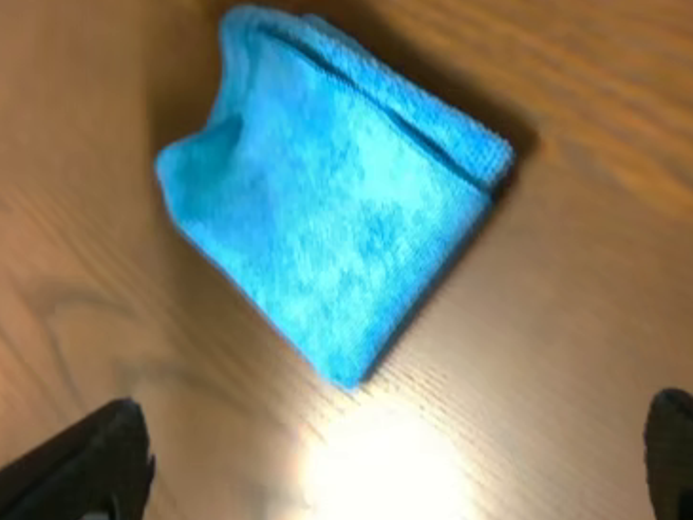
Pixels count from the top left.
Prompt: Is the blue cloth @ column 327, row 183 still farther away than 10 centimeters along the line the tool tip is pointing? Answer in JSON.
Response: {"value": true}

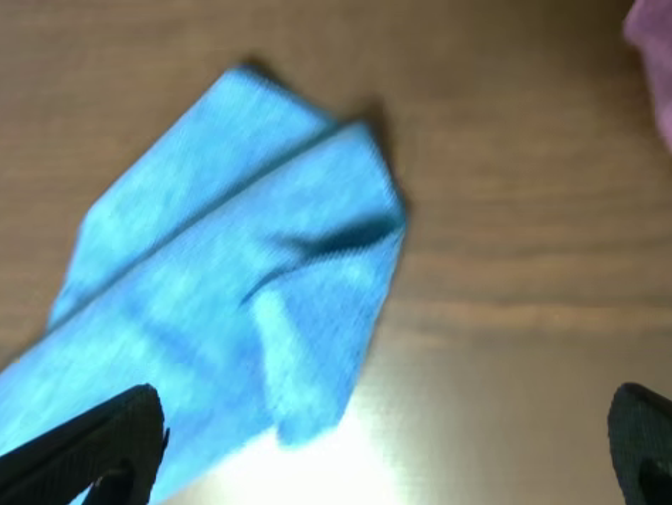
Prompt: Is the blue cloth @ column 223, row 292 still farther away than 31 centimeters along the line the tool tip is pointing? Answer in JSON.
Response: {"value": false}

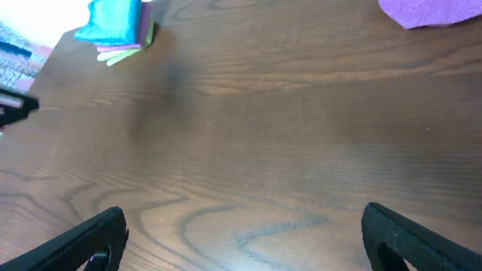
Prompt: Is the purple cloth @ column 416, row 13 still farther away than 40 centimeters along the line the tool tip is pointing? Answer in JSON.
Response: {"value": false}

